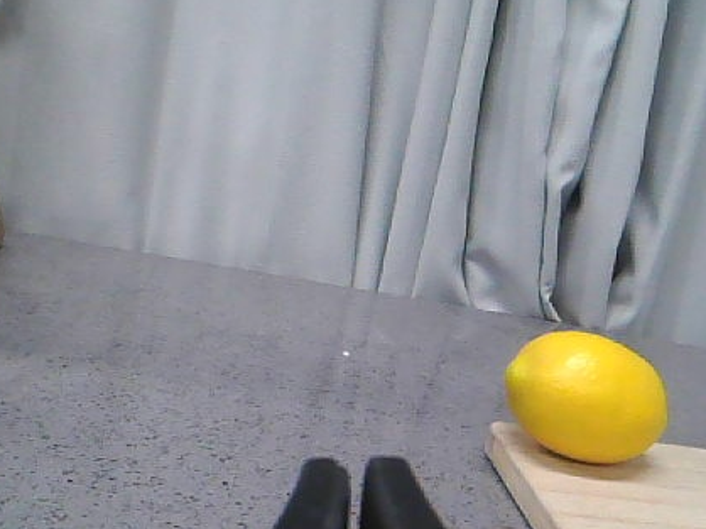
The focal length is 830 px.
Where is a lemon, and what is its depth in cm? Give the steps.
Location: (586, 398)
Edges: (507, 398), (666, 398)
Apparent size = 666 − 507 = 159 px
Actual size ≈ 7.8 cm
Depth = focal length × actual size ÷ apparent size = 830 × 7.8 ÷ 159 = 40.7 cm
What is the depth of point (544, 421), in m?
0.409
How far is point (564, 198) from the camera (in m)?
0.770
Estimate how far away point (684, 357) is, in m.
0.775
